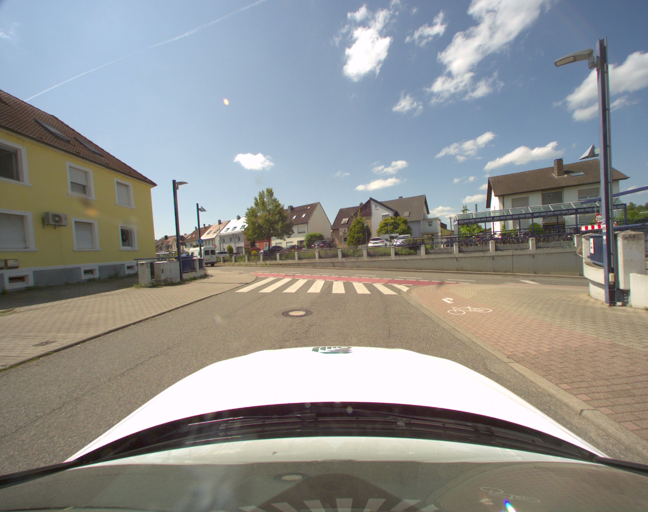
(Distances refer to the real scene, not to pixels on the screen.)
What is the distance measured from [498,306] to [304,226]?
1877 inches

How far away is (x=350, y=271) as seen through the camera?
66.4 feet

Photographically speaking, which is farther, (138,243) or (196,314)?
(138,243)

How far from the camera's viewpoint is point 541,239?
1790 cm

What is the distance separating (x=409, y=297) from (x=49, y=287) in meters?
16.9

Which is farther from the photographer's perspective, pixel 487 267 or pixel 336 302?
pixel 487 267

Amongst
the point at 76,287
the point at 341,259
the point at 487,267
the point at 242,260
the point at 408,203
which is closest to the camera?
the point at 76,287

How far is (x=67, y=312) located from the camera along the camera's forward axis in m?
6.36

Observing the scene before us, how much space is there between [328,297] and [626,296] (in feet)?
23.0

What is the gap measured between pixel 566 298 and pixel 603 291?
1.23 m

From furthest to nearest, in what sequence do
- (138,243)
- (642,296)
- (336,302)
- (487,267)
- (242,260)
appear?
(242,260)
(487,267)
(138,243)
(336,302)
(642,296)

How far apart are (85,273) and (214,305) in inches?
498

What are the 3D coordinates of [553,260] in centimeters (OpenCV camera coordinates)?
(1642, 45, 1770)

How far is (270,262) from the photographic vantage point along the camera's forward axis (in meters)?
28.0

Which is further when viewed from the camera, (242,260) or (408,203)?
(408,203)

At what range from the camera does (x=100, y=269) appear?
1483cm

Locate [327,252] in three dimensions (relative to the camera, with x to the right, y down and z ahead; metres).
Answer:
(-0.08, -0.25, 25.11)

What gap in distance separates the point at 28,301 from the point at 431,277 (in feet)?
61.1

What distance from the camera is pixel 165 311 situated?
664cm

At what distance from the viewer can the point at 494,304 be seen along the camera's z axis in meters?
6.42

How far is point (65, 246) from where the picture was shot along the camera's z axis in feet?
42.4

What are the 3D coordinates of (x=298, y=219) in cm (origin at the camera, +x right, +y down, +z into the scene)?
(-660, -759, 5398)

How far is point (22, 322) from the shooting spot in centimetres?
554
